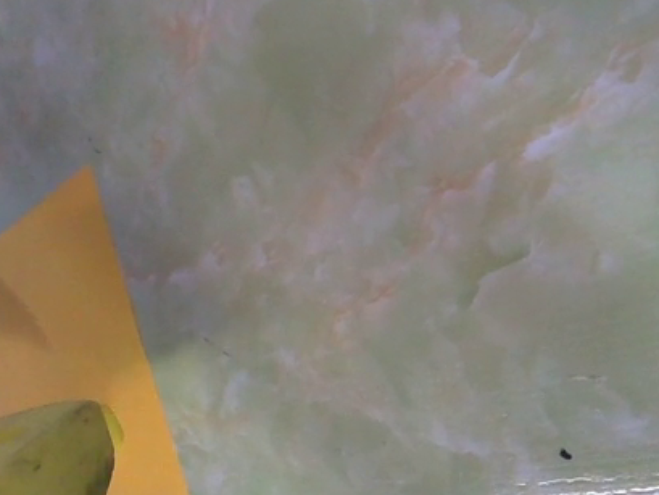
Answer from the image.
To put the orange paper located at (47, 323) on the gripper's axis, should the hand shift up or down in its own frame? down
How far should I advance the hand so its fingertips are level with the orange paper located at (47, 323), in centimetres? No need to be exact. about 21 cm
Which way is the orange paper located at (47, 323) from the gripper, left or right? left
